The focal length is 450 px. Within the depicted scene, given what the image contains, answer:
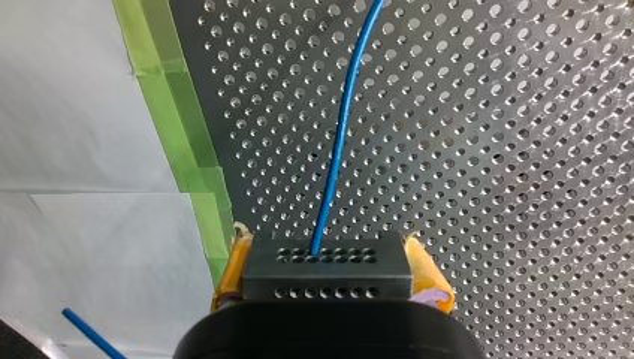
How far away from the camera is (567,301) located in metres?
0.45

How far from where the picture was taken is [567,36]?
13.28 inches

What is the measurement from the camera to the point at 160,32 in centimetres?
38.3

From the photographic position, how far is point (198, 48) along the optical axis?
385mm

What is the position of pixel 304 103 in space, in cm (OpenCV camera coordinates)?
(-1.3, -7.7, 39.3)

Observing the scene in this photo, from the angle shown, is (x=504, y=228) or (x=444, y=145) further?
(x=504, y=228)

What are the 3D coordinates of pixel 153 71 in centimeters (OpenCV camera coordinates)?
(-14.7, -10.7, 40.0)

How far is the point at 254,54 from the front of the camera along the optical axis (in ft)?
1.25

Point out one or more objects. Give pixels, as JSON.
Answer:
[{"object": "connector", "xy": [326, 277]}, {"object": "blue cable", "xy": [338, 141]}]

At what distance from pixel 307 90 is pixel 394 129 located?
8.3 centimetres

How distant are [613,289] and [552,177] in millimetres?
138

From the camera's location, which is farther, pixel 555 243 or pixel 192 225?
pixel 192 225

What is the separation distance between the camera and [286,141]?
414mm

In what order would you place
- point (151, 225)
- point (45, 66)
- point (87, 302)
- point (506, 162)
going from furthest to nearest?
point (87, 302) > point (151, 225) > point (45, 66) > point (506, 162)

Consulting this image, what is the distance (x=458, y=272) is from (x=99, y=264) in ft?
1.33

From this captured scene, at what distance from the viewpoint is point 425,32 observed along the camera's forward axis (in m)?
0.35

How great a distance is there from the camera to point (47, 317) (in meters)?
0.61

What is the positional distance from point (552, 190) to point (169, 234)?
1.244 feet
